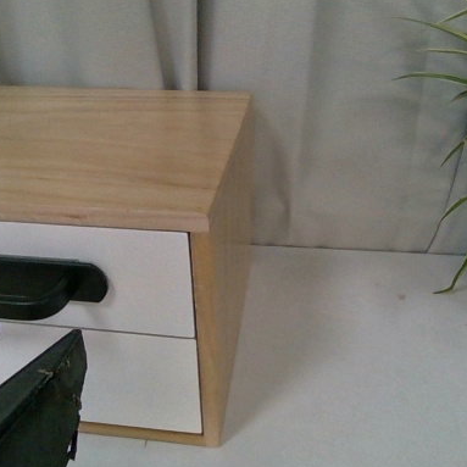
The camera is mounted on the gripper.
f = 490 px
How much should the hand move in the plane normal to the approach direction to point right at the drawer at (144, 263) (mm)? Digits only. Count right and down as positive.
(-62, 90)

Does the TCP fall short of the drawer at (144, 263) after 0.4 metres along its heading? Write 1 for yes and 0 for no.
0

